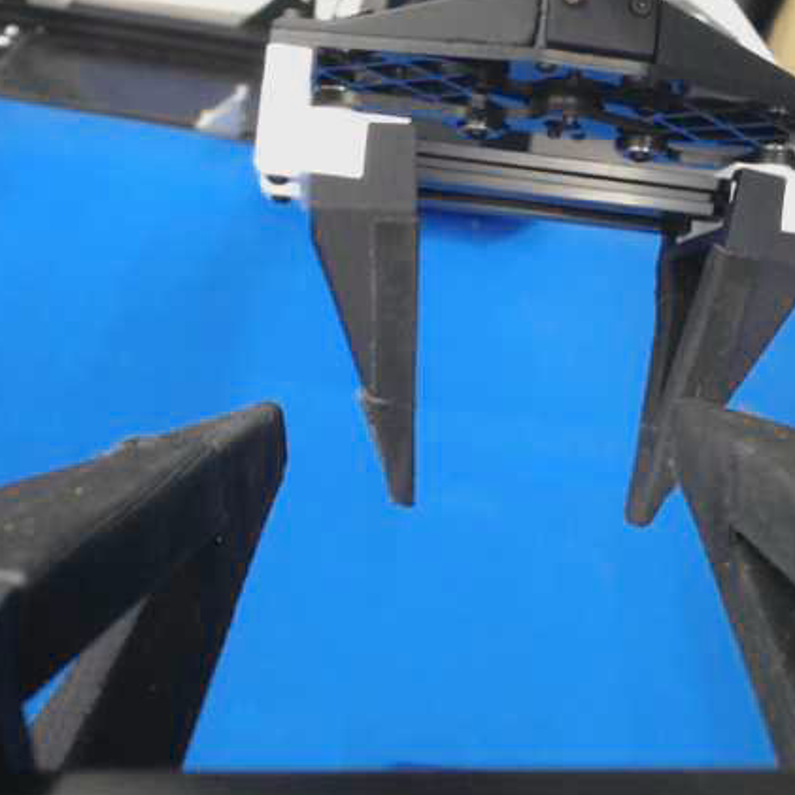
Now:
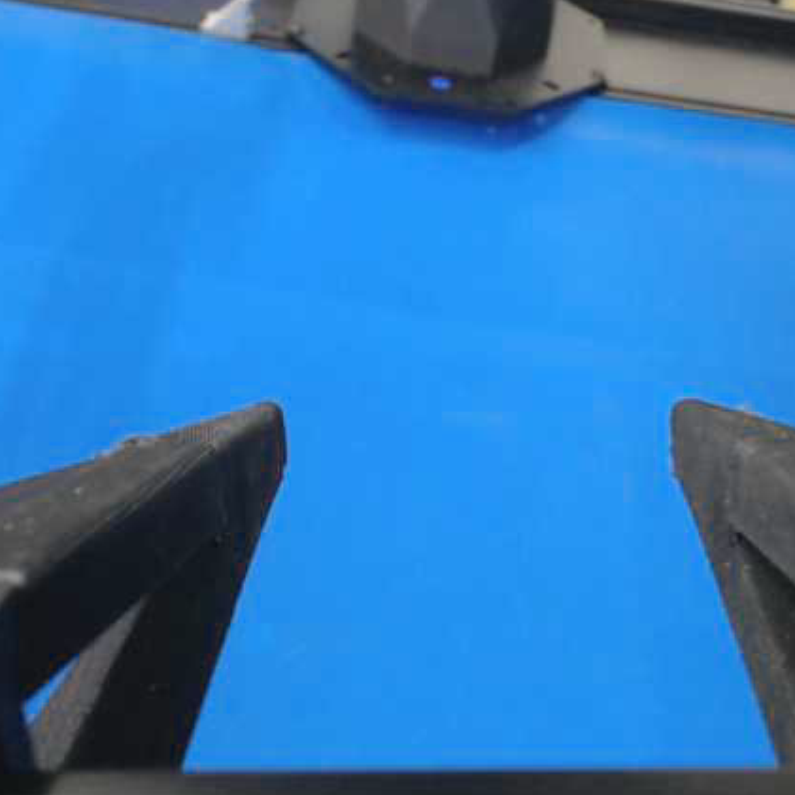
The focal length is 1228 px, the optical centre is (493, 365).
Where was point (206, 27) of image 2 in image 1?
[201, 125]
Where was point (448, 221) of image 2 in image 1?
[434, 314]
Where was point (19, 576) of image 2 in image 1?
on the gripper
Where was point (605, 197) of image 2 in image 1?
[586, 290]
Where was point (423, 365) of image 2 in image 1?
hidden
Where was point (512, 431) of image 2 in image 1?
[497, 519]
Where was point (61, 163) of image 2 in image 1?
[58, 257]
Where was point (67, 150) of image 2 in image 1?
[63, 244]
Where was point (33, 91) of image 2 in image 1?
[31, 187]
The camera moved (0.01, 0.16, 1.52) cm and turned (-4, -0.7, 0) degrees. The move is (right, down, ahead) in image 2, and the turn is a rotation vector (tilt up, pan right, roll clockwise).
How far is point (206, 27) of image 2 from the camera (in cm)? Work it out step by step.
Same point in image 1: (201, 125)
Lens distortion: small
With the camera's turn undone = (201, 125) rotated by (4, 0.7, 0) degrees = (212, 35)
Disparity in y = 35 − 27 = 8 px, too small to triangulate
Estimated depth ≈ 74.4 cm
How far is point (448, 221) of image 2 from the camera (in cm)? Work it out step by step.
Same point in image 1: (434, 314)
Lens distortion: small
With the camera's turn undone = (434, 314) rotated by (4, 0.7, 0) degrees = (449, 228)
Disparity in y = 228 − 221 = 7 px, too small to triangulate
Estimated depth ≈ 65.0 cm
